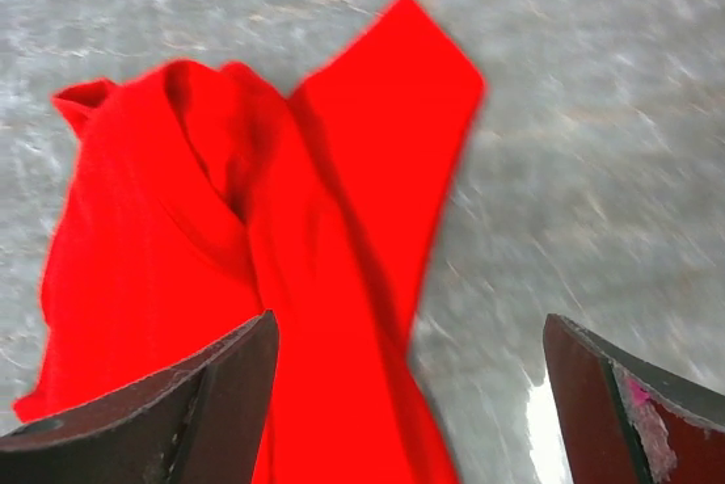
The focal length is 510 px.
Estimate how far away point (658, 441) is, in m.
0.081
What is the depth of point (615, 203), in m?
0.245
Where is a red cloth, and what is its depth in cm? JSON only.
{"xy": [226, 200], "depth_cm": 22.2}
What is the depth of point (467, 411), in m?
0.249
